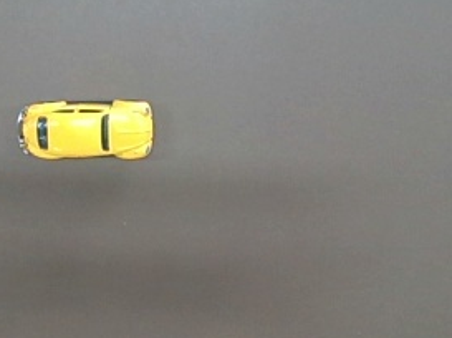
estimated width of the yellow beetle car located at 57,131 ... 4.4 cm
